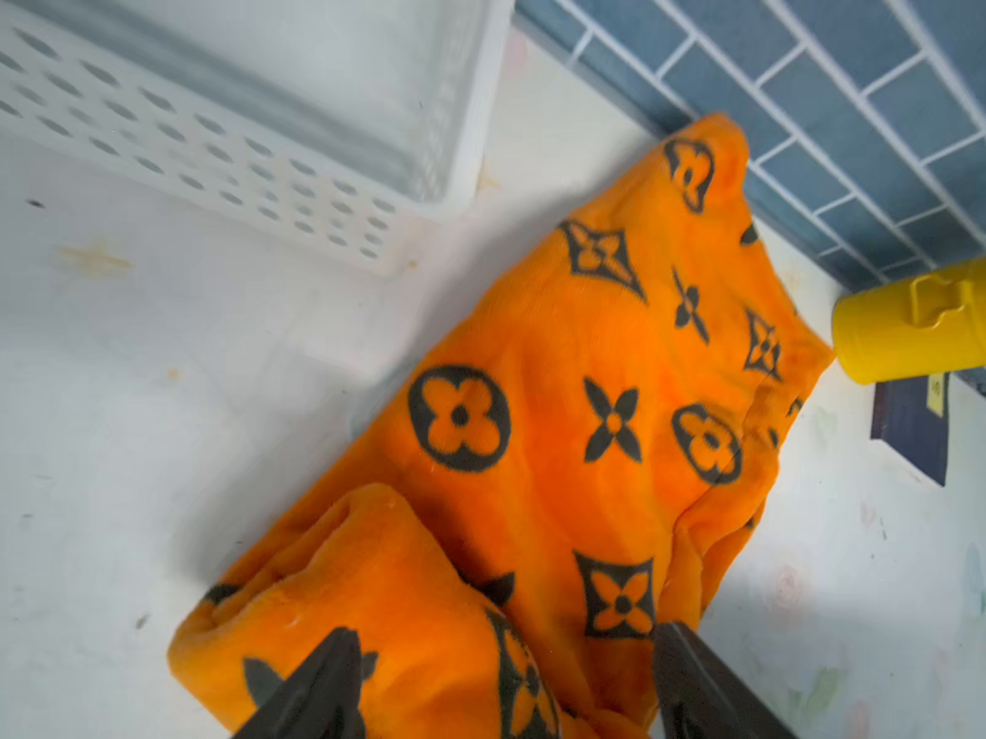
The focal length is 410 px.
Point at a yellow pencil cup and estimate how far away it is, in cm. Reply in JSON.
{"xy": [926, 324], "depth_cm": 35.4}
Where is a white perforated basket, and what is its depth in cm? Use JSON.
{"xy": [100, 85], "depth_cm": 13.0}
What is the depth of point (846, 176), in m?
0.370
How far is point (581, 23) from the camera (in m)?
0.292
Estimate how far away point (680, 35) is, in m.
0.290
